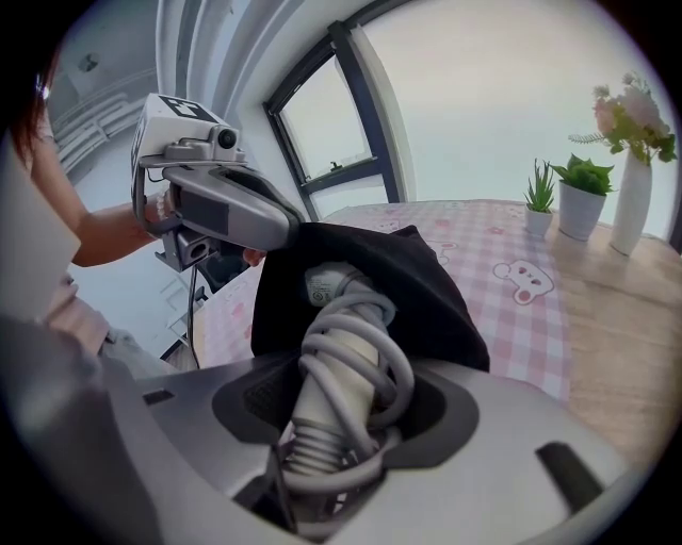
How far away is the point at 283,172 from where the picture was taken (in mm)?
1273

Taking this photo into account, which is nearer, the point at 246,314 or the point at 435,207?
the point at 246,314

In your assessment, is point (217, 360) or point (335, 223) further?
point (335, 223)

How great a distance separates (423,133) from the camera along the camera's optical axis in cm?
62.6

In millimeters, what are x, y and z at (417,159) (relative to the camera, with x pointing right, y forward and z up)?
(402, 742, 633)

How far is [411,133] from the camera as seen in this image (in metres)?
0.662

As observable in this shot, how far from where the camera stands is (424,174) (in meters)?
0.771

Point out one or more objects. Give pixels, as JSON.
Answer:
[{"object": "tabletop", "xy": [629, 319]}, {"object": "hair dryer", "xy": [339, 341]}, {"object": "soft cloth bag", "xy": [426, 287]}]

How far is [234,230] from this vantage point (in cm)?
7.8

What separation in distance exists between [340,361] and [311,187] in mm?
1548

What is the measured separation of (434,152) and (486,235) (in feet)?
2.373

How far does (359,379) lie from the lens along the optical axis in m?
0.065

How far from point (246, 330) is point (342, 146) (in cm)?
121.2

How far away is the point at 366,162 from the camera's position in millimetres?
879

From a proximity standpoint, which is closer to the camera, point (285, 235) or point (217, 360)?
point (285, 235)

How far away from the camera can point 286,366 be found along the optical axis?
7.0cm

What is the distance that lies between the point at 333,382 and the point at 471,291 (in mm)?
202

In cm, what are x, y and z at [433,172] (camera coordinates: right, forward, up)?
(48.6, 73.7, 55.0)
